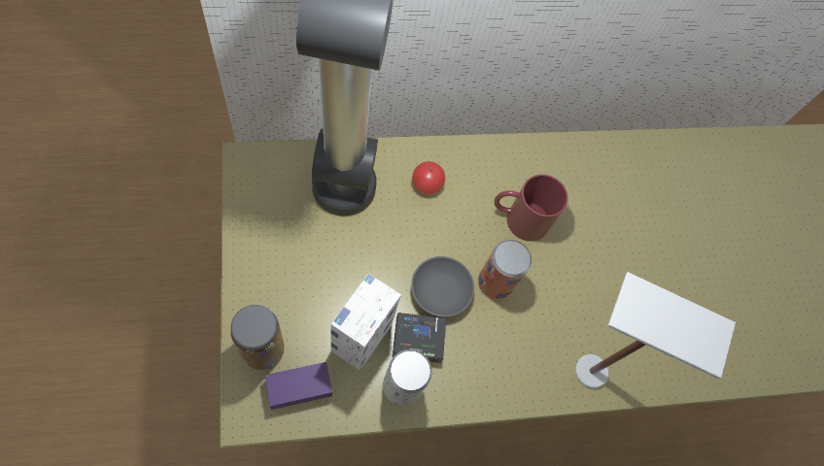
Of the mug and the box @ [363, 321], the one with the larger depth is the mug.
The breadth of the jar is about 3 inches.
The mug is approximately 5 inches in width.
